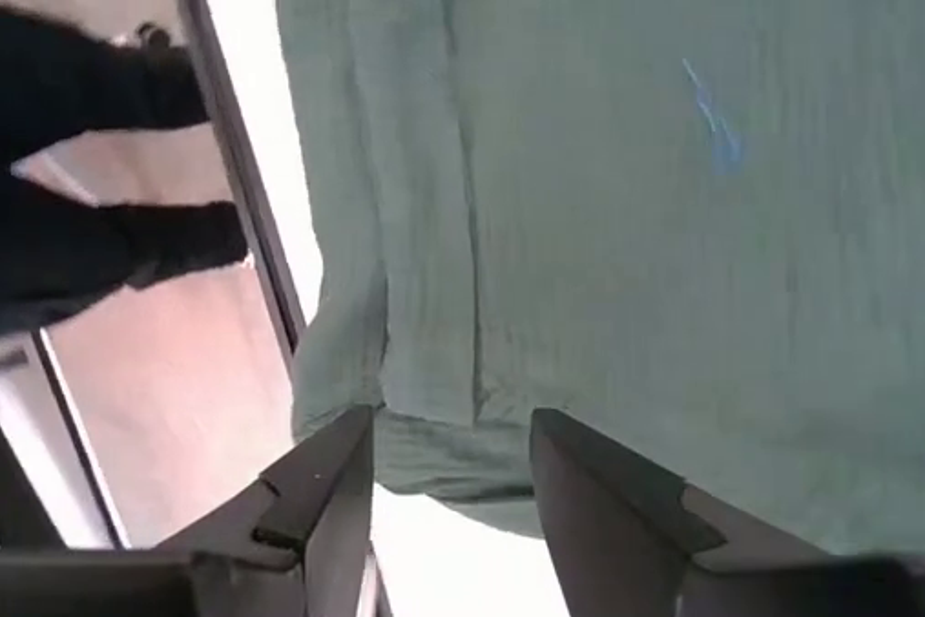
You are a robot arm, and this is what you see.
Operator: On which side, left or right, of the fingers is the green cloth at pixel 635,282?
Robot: Right, as far as I can tell.
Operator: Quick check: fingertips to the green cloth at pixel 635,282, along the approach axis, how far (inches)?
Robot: 4.6 inches or so.
